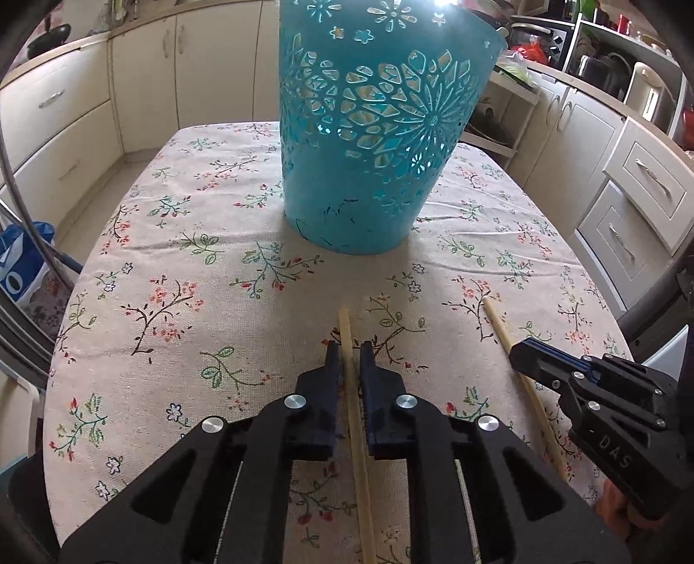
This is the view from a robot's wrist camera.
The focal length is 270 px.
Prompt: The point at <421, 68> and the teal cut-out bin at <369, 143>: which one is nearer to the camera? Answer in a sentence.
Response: The point at <421, 68> is closer to the camera.

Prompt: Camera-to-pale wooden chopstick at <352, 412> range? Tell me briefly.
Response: About 11 cm from the camera.

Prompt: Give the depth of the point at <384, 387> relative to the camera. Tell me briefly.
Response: Estimated at 9 cm.

